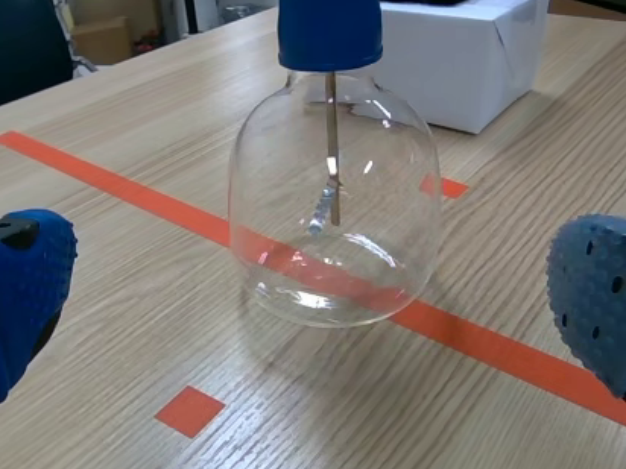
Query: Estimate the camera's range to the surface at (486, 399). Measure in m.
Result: 0.233m
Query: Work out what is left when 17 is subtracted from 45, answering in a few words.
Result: 28
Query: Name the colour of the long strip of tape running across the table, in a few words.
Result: Orange-red
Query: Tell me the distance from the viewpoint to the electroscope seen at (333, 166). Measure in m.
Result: 0.217m
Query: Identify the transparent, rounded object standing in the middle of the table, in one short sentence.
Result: It is a clear glass vessel with a metal rod hanging inside it.
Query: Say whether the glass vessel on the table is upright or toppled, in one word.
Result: Upright
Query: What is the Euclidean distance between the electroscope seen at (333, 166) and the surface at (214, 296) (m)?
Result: 0.105m
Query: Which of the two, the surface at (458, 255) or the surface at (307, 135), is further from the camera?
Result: the surface at (458, 255)
